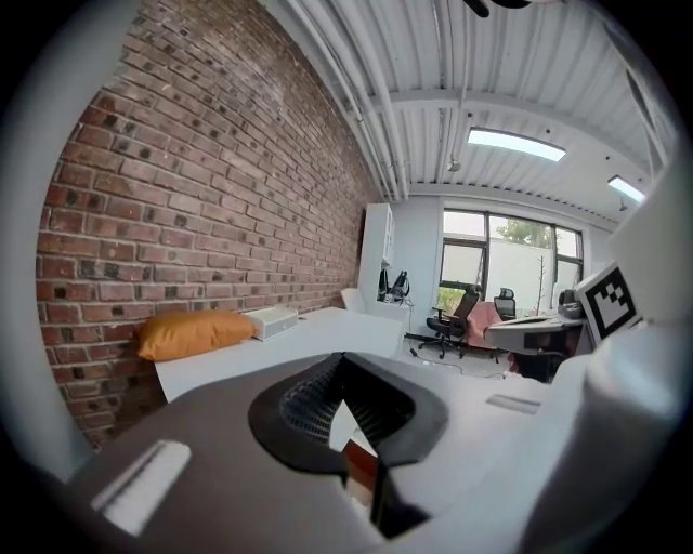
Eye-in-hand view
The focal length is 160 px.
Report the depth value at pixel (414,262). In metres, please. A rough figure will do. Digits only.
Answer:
2.85
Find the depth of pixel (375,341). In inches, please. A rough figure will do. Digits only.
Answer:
30
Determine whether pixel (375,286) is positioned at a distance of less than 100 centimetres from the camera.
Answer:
no
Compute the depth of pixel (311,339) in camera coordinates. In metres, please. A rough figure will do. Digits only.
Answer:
0.69
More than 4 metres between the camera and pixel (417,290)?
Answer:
no
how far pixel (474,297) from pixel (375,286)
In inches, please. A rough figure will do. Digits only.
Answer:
67
